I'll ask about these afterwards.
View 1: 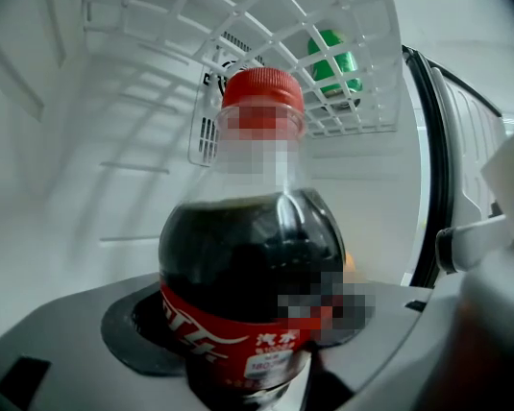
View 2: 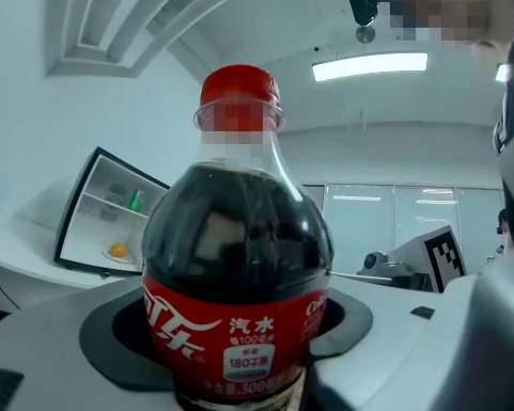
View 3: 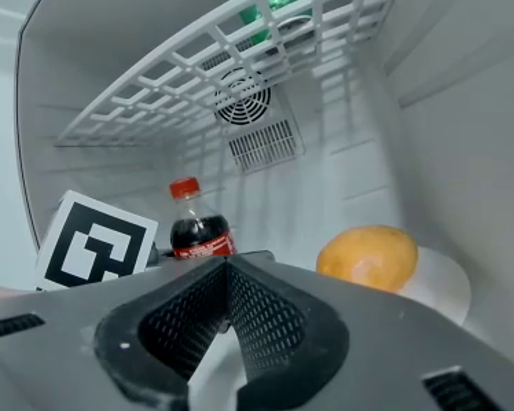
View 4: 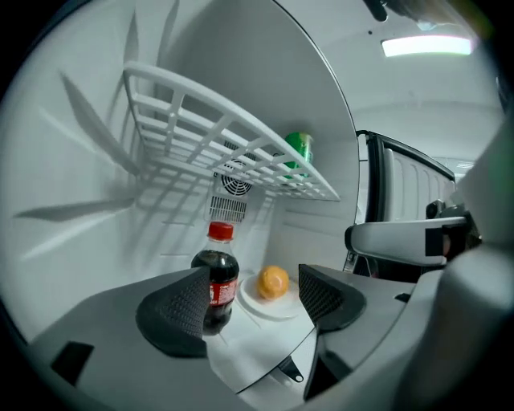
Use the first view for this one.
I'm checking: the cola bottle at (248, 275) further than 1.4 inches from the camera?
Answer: yes
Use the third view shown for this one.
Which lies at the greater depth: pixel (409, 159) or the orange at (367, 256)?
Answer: Of pixel (409, 159) and the orange at (367, 256), the camera is farther from pixel (409, 159).
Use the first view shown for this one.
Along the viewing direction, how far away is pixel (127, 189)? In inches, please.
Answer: The photo places pixel (127, 189) at a depth of 3.5 inches.
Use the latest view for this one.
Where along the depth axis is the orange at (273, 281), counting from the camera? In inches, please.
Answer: The estimated depth of the orange at (273, 281) from the camera is 8.5 inches.
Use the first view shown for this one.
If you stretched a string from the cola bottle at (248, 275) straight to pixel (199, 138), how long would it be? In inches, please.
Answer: The direct distance between the cola bottle at (248, 275) and pixel (199, 138) works out to 5.2 inches.
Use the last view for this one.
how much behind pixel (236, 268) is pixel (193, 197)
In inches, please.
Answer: The depth gap between pixel (236, 268) and the farther pixel (193, 197) is 3.1 inches.
